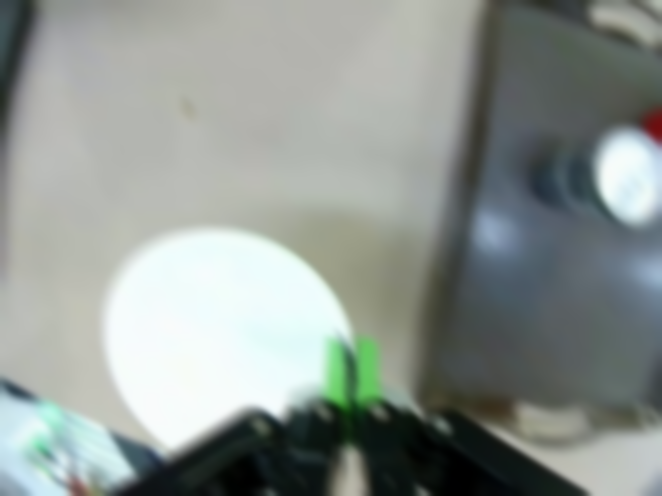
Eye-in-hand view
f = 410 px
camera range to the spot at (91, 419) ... 39 centimetres
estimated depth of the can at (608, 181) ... 18 centimetres
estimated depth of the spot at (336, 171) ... 32 centimetres
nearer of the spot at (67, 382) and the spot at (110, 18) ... the spot at (110, 18)
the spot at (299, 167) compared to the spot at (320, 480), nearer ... the spot at (320, 480)
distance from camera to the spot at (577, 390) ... 32 centimetres
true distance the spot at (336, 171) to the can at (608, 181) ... 20 centimetres
